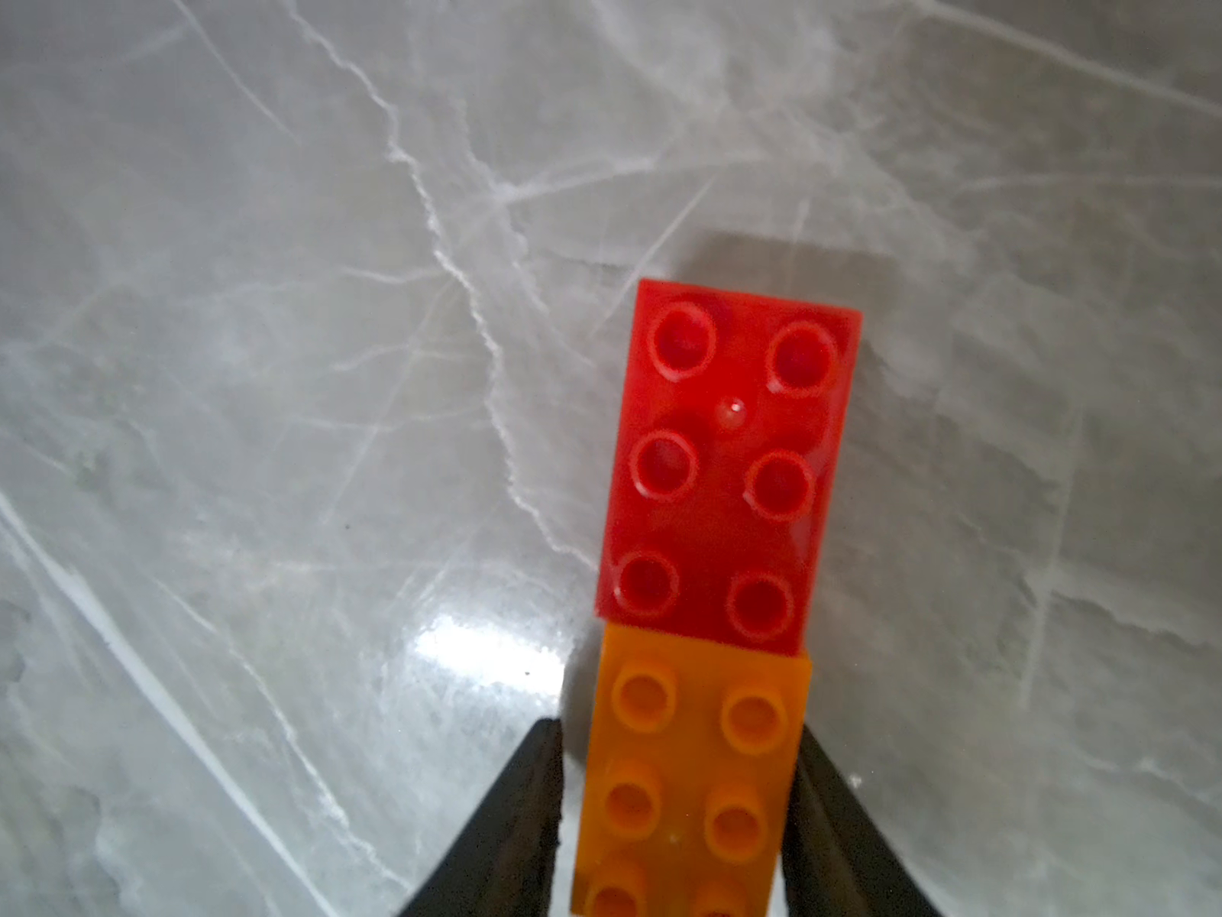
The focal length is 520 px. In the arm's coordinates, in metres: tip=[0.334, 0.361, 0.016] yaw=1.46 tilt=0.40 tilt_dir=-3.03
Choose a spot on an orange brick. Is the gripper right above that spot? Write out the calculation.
Orange brick: pixel (693, 795)
Going straight down, the gripper lands at: (669, 750)
Offset right in the picture: about 0.005 m
Offset up in the picture: about 0.004 m
Picture right, in the arm's axes = (cos(yaw), sin(yaw)) = (cos(1.46), sin(1.46)) = (0.111, 0.994)
Picture up, in the arm's axes = (-sin(yaw), cos(yaw)) = (-0.994, 0.111)
Move = offset right * picture right + offset up * picture up = 0.005 * (0.111, 0.994) + 0.004 * (-0.994, 0.111) = (-0.003, 0.005) m
Target = tip + move = (0.334, 0.361) + (-0.003, 0.005) = (0.331, 0.366) m
Length of the move = sqrt((-0.003)^2 + 0.005^2) = 0.006 m
Lined up (within 0.02 m)? 0.006 < 0.02, so yes
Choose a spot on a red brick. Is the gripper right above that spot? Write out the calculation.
Red brick: pixel (732, 468)
Going straight down, the gripper lands at: (669, 750)
Offset right in the picture: about 0.010 m
Offset up in the picture: about 0.050 m
Picture right, in the arm's axes = (cos(yaw), sin(yaw)) = (cos(1.46), sin(1.46)) = (0.111, 0.994)
Picture up, in the arm's axes = (-sin(yaw), cos(yaw)) = (-0.994, 0.111)
Move = offset right * picture right + offset up * picture up = 0.010 * (0.111, 0.994) + 0.050 * (-0.994, 0.111) = (-0.049, 0.015) m
Target = tip + move = (0.334, 0.361) + (-0.049, 0.015) = (0.285, 0.376) m
Length of the move = sqrt((-0.049)^2 + 0.015^2) = 0.051 m
Lined up (within 0.02 m)? 0.051 >= 0.02, so no
